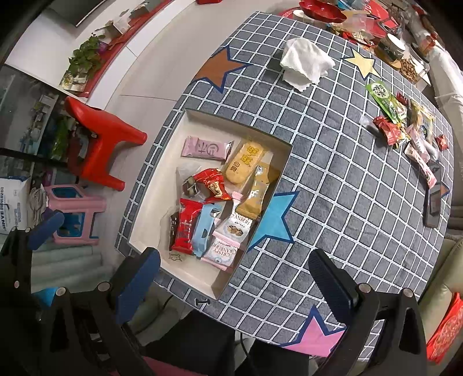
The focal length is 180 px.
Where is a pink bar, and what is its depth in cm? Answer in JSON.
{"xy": [207, 149], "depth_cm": 29.3}
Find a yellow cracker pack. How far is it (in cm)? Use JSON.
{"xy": [246, 165], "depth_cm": 27.8}
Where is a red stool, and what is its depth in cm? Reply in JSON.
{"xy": [98, 142], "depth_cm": 65.6}
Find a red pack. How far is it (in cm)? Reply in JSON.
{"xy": [187, 228], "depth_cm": 27.1}
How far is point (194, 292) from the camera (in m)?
0.29
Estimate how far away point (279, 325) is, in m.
0.27
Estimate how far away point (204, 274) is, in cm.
29.3
